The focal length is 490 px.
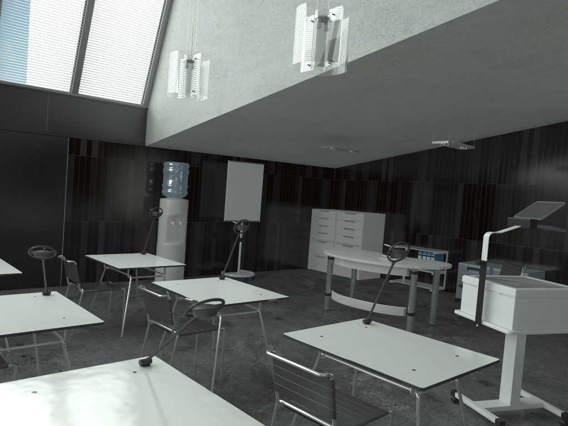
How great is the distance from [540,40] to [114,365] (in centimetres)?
391

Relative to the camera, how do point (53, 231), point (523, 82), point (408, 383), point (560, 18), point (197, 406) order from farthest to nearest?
point (53, 231) → point (523, 82) → point (560, 18) → point (408, 383) → point (197, 406)

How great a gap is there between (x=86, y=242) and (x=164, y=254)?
1.06 metres

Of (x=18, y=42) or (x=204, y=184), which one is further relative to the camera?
(x=204, y=184)

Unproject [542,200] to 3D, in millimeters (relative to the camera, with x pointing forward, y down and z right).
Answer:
(6823, -173, 3589)

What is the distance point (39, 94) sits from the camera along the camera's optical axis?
20.3 ft

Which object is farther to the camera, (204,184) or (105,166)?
(204,184)

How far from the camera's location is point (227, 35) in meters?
5.70

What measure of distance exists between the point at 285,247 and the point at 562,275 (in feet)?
14.7

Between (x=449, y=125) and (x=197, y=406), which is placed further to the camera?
(x=449, y=125)

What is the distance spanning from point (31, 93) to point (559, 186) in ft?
23.0

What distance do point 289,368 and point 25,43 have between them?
556 cm

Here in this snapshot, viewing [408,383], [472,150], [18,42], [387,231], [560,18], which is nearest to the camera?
[408,383]

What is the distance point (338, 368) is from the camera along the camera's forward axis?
13.6ft

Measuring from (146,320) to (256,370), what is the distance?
1739 millimetres

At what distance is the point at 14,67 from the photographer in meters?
5.99

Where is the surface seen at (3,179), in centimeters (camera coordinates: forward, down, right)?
(601, -40, -343)

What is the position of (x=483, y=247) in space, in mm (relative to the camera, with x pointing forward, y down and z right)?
(3240, 228, 1314)

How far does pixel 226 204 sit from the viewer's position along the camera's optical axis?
7.71m

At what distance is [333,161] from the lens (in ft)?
29.7

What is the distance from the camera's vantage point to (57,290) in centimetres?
632

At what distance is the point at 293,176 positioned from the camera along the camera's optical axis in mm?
9083

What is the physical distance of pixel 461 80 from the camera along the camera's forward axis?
4.82 m
